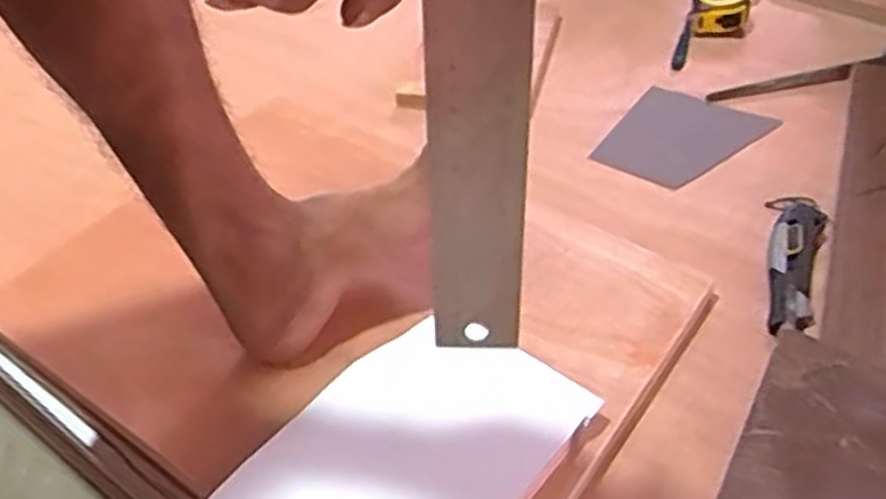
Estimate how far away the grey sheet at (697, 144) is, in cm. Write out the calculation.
Edge pixels: (590, 158), (781, 122)
True size across the line of sight ≈ 19.2 cm
Size in the image = sqrt((781 - 590)^2 + (158 - 122)^2) = 194 px
Focal length ≈ 830 px
Depth = focal length * true size / size in the image = 830 * 19.2 / 194 = 82.1 cm
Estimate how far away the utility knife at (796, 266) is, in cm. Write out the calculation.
Edge pixels: (796, 196), (799, 330)
True size across the line of sight ≈ 11.0 cm
Size in the image = sqrt((799 - 796)^2 + (330 - 196)^2) = 134 px
Depth = focal length * true size / size in the image = 830 * 11.0 / 134 = 68.1 cm
